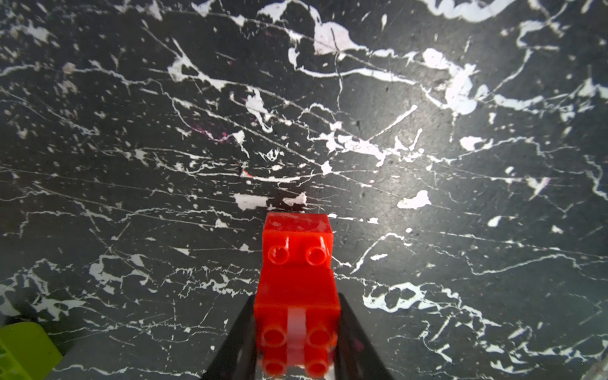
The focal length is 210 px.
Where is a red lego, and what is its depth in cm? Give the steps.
Location: (296, 307)
Edge pixels: (256, 293), (337, 296)
Apparent span = √((337 - 256)² + (296 - 293)²) = 81 px
True span ≈ 2.9 cm
Distance = focal length · true span / apparent span = 210 · 2.9 / 81 = 7.5 cm
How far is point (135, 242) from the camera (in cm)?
12.8
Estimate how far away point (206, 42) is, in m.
0.096
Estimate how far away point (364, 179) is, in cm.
11.7
